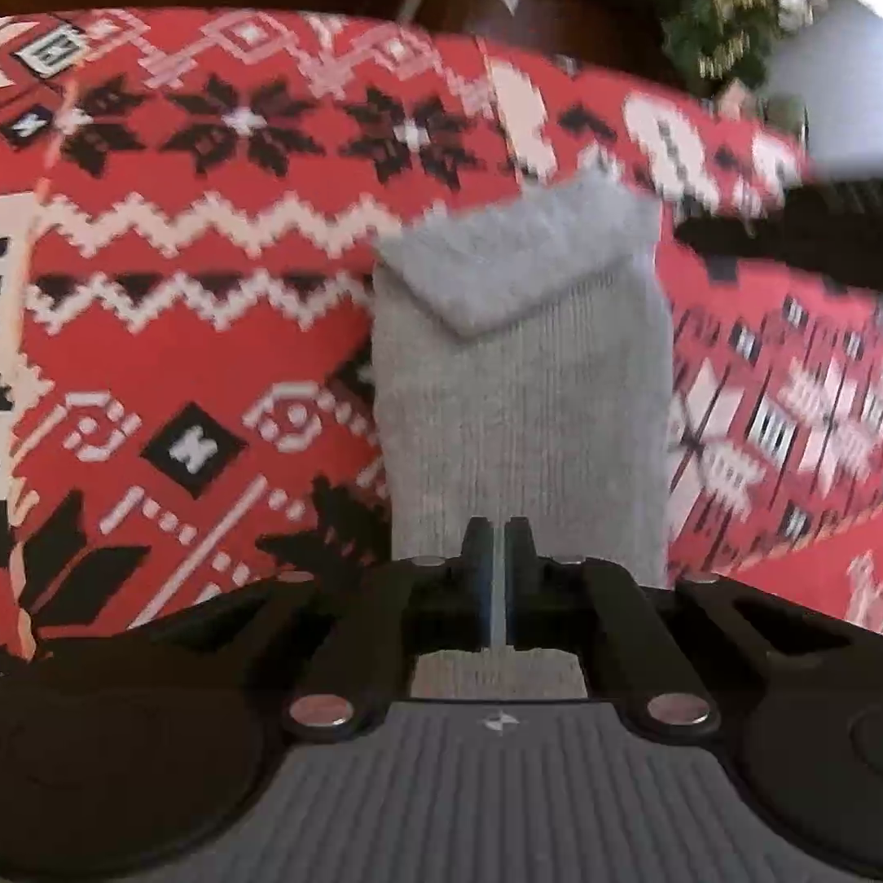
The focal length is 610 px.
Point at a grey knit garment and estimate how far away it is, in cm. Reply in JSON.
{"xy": [523, 322], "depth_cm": 21.3}
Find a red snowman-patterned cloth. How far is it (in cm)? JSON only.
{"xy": [116, 226], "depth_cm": 19.4}
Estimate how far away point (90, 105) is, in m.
0.201
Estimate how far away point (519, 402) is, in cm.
20.3
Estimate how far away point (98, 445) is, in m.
0.170
